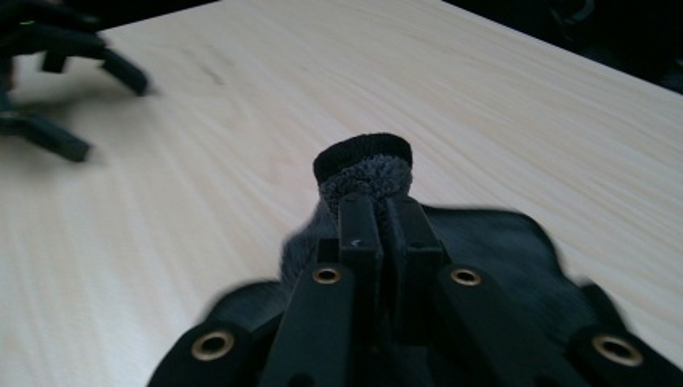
Can you estimate how far the spot at pixel <463, 41> is from the spot at pixel <129, 157>?
Options: 36.7 cm | 58.0 cm
Answer: 36.7 cm
Nearer to camera: the spot at pixel <463, 41>, or the spot at pixel <128, 89>?
Options: the spot at pixel <463, 41> | the spot at pixel <128, 89>
Answer: the spot at pixel <128, 89>
please estimate depth for the spot at pixel <129, 157>
Options: 16.7 cm | 27.5 cm
Answer: 27.5 cm
